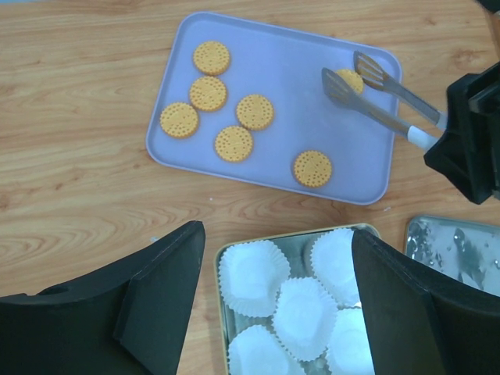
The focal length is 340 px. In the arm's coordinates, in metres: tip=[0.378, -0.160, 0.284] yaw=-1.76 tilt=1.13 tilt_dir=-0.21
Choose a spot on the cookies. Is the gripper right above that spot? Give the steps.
Cookies: pixel (233, 143)
Where the gripper would land: (267, 261)
Offset right in the picture ≈ -0.046 m
Offset up in the picture ≈ 0.145 m
Picture right, in the arm's axes = (cos(yaw), sin(yaw)) = (cos(-1.76), sin(-1.76)) = (-0.188, -0.982)
Picture up, in the arm's axes = (-sin(yaw), cos(yaw)) = (0.982, -0.188)
Move = offset right × picture right + offset up × picture up = -0.046 × (-0.188, -0.982) + 0.145 × (0.982, -0.188) = (0.151, 0.018) m
New position = tip + move = (0.378, -0.160) + (0.151, 0.018) = (0.529, -0.142) m
Length of the move = √(0.151² + 0.018²) = 0.152 m
Lined up (within 0.02 m)? 0.152 ≥ 0.02, so no
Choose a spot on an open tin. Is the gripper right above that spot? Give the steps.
Open tin: pixel (219, 262)
Where the gripper would land: (267, 261)
Offset right in the picture ≈ -0.054 m
Offset up in the picture ≈ -0.001 m
Picture right, in the arm's axes = (cos(yaw), sin(yaw)) = (cos(-1.76), sin(-1.76)) = (-0.188, -0.982)
Picture up, in the arm's axes = (-sin(yaw), cos(yaw)) = (0.982, -0.188)
Move = offset right × picture right + offset up × picture up = -0.054 × (-0.188, -0.982) + (-0.001) × (0.982, -0.188) = (0.009, 0.053) m
New position = tip + move = (0.378, -0.160) + (0.009, 0.053) = (0.387, -0.107) m
Length of the move = √(0.009² + 0.053²) = 0.054 m
Lined up (within 0.02 m)? 0.054 ≥ 0.02, so no
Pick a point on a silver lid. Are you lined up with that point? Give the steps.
Silver lid: pixel (480, 250)
Where the gripper would land: (267, 261)
Offset right in the picture ≈ 0.271 m
Offset up in the picture ≈ 0.021 m
Picture right, in the arm's axes = (cos(yaw), sin(yaw)) = (cos(-1.76), sin(-1.76)) = (-0.188, -0.982)
Picture up, in the arm's axes = (-sin(yaw), cos(yaw)) = (0.982, -0.188)
Move = offset right × picture right + offset up × picture up = 0.271 × (-0.188, -0.982) + 0.021 × (0.982, -0.188) = (-0.030, -0.270) m
New position = tip + move = (0.378, -0.160) + (-0.030, -0.270) = (0.348, -0.430) m
Length of the move = √((-0.030)² + (-0.270)²) = 0.272 m
Lined up (within 0.02 m)? 0.272 ≥ 0.02, so no
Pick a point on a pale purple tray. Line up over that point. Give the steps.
Pale purple tray: pixel (293, 55)
Where the gripper would land: (267, 261)
Offset right in the picture ≈ 0.027 m
Offset up in the picture ≈ 0.279 m
Picture right, in the arm's axes = (cos(yaw), sin(yaw)) = (cos(-1.76), sin(-1.76)) = (-0.188, -0.982)
Picture up, in the arm's axes = (-sin(yaw), cos(yaw)) = (0.982, -0.188)
Move = offset right × picture right + offset up × picture up = 0.027 × (-0.188, -0.982) + 0.279 × (0.982, -0.188) = (0.269, -0.079) m
New position = tip + move = (0.378, -0.160) + (0.269, -0.079) = (0.647, -0.239) m
Length of the move = √(0.269² + (-0.079)²) = 0.280 m
Already lined up (within 0.02 m)? 0.280 ≥ 0.02, so no
